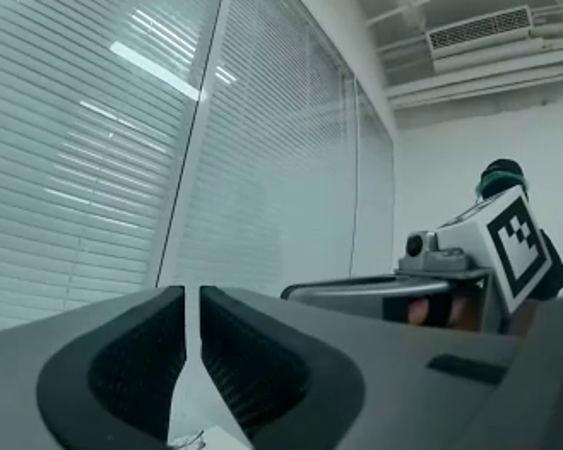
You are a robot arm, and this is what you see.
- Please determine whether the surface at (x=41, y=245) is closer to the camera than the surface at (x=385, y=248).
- yes
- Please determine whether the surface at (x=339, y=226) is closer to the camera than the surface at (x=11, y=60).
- no
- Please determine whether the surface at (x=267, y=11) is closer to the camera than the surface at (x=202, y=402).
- no
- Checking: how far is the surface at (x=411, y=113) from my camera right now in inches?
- Estimated at 95.5 inches.
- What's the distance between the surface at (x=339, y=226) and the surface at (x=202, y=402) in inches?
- Looks like 34.6 inches.
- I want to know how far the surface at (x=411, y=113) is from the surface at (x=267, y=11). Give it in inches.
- 83.1 inches
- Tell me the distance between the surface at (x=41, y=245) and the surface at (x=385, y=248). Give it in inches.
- About 82.1 inches apart.
